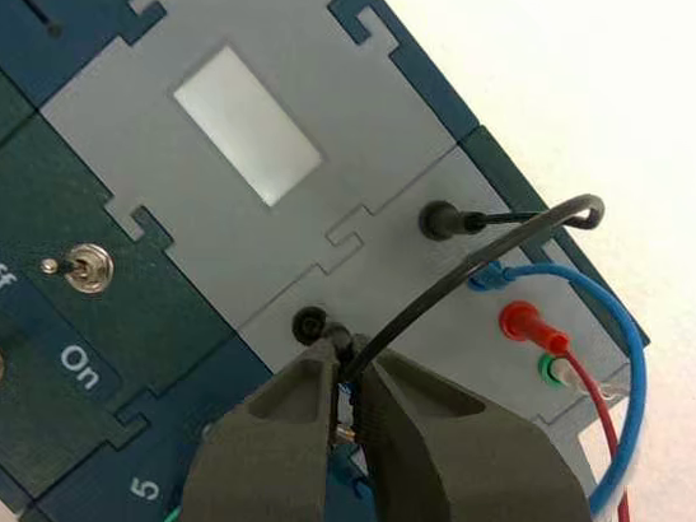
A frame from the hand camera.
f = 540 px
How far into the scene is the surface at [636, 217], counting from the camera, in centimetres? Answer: 22.8 cm from the camera.
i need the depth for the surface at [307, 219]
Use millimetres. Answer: Around 184 mm.
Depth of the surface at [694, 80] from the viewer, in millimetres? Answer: It's 223 mm away.
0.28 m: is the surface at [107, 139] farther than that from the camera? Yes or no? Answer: no
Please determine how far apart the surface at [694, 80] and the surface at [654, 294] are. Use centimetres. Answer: Roughly 8.7 cm.
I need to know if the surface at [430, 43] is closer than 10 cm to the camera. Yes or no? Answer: no
